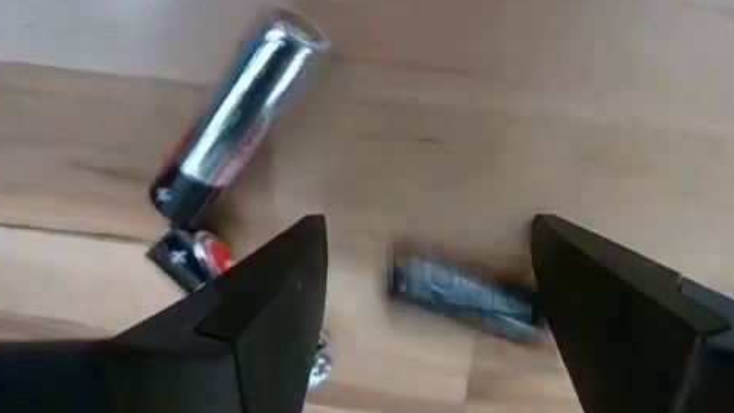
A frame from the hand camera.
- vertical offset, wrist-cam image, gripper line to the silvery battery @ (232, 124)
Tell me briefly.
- Shift 0.9 inches up to line up.
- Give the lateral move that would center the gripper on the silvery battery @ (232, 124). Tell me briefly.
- Estimate: 1.7 inches to the left.
